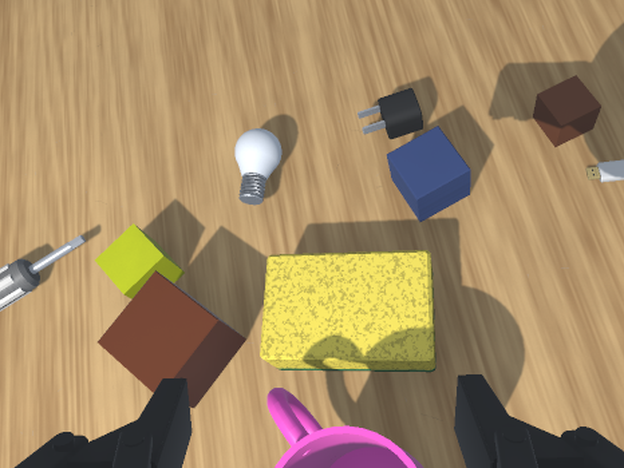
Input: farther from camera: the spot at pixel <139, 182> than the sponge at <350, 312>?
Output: yes
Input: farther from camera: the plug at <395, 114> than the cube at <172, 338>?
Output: yes
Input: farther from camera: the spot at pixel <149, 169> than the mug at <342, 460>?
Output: yes
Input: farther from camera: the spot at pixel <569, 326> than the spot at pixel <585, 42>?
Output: no
